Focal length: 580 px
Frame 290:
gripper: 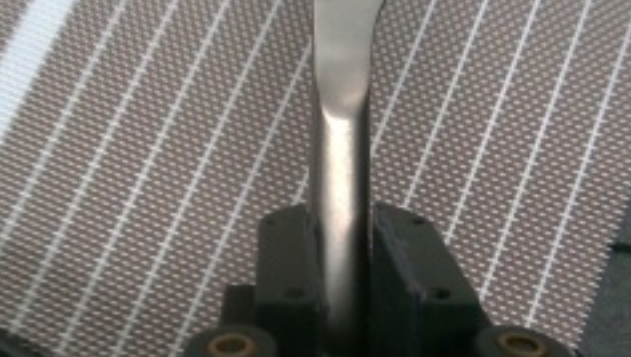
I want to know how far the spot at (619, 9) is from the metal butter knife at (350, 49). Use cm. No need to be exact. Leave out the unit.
10

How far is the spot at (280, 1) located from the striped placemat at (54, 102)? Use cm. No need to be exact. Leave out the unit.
7

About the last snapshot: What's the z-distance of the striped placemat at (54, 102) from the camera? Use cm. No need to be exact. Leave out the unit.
15

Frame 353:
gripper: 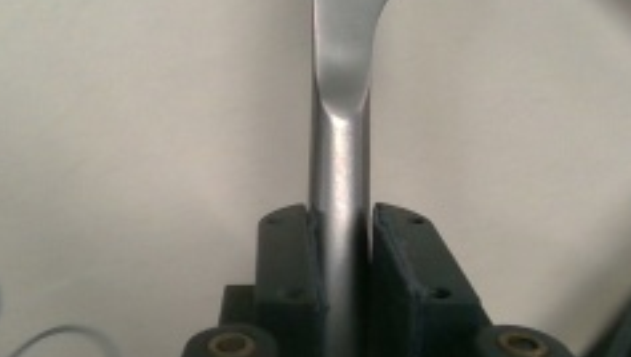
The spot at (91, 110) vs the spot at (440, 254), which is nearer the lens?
spot at (440, 254)

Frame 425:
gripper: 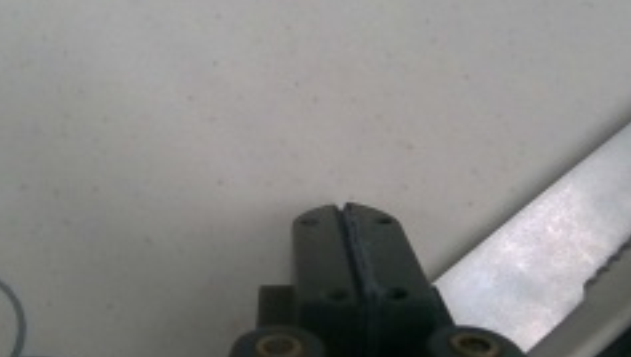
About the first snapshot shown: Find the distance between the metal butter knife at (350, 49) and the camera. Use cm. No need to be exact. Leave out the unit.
10

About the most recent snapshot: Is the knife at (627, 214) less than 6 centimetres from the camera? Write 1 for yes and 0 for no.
0

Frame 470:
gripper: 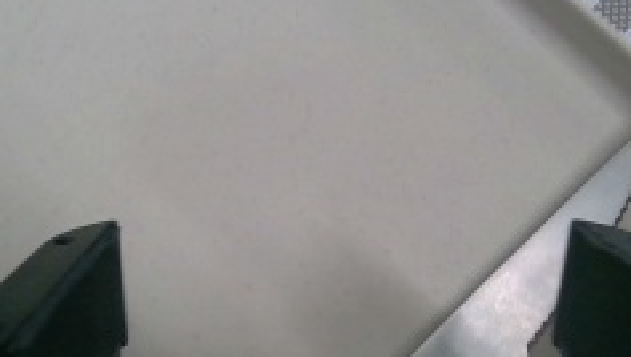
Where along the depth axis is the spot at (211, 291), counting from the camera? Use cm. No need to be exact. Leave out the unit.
15

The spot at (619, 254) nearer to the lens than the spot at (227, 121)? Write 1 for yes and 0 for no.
1

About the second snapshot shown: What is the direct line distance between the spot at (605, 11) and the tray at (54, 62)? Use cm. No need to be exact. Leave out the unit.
15

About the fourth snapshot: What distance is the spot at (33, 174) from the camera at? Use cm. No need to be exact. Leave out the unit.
15

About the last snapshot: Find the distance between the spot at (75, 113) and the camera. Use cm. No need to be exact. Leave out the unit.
16

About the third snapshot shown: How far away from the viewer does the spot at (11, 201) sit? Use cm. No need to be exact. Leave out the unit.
11

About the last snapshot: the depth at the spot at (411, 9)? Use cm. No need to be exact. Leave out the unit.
17

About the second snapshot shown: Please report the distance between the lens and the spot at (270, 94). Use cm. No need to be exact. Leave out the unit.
16

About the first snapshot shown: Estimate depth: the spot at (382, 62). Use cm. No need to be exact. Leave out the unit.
16

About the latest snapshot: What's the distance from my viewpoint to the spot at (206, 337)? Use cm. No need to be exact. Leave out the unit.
14

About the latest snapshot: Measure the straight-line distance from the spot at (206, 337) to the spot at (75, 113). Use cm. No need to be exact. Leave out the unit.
7

